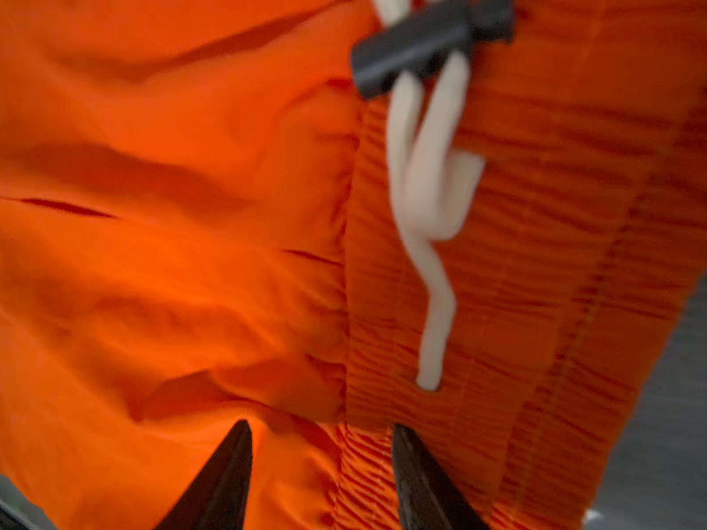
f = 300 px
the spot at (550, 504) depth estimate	0.09m
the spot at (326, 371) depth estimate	0.10m
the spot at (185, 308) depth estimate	0.11m
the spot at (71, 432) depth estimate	0.15m
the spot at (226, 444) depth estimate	0.08m
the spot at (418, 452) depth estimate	0.08m
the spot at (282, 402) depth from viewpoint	0.10m
